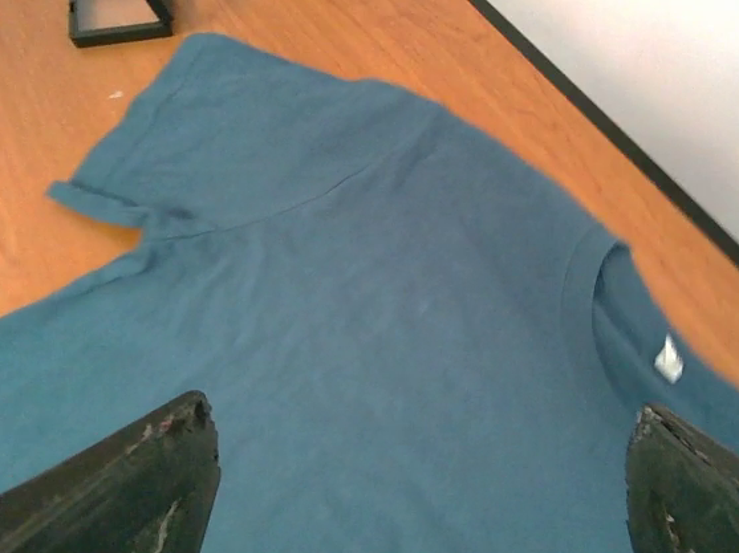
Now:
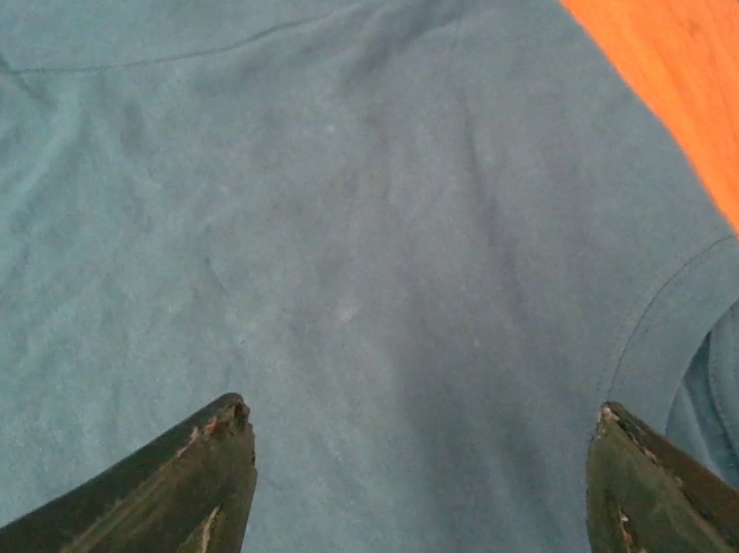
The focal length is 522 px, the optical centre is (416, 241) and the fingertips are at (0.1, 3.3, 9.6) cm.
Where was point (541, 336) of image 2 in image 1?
[520, 294]
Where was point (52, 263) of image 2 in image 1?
[273, 316]
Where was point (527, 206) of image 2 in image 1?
[496, 235]
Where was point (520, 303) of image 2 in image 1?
[506, 281]
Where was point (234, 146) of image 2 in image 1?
[343, 241]
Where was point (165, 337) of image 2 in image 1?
[341, 336]
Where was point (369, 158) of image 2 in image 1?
[412, 231]
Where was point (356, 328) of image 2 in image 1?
[430, 312]
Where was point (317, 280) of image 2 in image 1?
[404, 295]
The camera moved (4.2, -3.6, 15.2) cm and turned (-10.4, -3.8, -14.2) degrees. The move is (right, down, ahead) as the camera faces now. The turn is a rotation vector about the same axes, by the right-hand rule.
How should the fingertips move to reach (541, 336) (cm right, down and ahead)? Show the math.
In image 1: (520, 294)
Lens distortion: small
With the camera's turn undone = (520, 294) rotated by (10.4, 3.8, 14.2) degrees = (551, 228)
Shift in y = 228 − 336 = -108 px
Pixels from centre = 228 − 241 = -13 px
Depth = (focal length × move down − pixels from centre × move ahead) ÷ shift = (522 × (-3.6) − (-13) × 15.2) ÷ (-108) = (-1879.2 − (-197.6)) ÷ (-108) = -1681.6 ÷ (-108) = 15.6 cm
Right of the camera = (x − centre x) × depth ÷ focal length = (541 − 416) × 15.6 ÷ 522 = 3.7 cm
Down from the camera = (y − centre y) × depth ÷ focal length = (336 − 241) × 15.6 ÷ 522 = 2.8 cm
From the fingertips = (right, down, depth) − fingertips = (3.7, 2.8, 15.6) − (0.1, 3.3, 9.6) = (3.6, -0.5, 6.0) cm
Would the fingertips close on that exact spot? no
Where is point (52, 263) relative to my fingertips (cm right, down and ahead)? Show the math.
In image 1: (273, 316)
Lens distortion: small
With the camera's turn undone = (273, 316) rotated by (10.4, 3.8, 14.2) degrees = (308, 189)
Shift in x = 308 − 52 = 256 px
Pixels from centre = 308 − 416 = -108 px
Depth = (focal length × move right − pixels from centre × move ahead) ÷ shift = (522 × 4.2 − (-108) × 15.2) ÷ 256 = (2192.4 − (-1641.6)) ÷ 256 = 3834 ÷ 256 = 15.0 cm
Right of the camera = (x − centre x) × depth ÷ focal length = (52 − 416) × 15.0 ÷ 522 = -10.5 cm
Down from the camera = (y − centre y) × depth ÷ focal length = (263 − 241) × 15.0 ÷ 522 = 0.6 cm
From the fingertips = (right, down, depth) − fingertips = (-10.5, 0.6, 15.0) − (0.1, 3.3, 9.6) = (-10.6, -2.7, 5.4) cm
Would the fingertips close on that exact spot? no
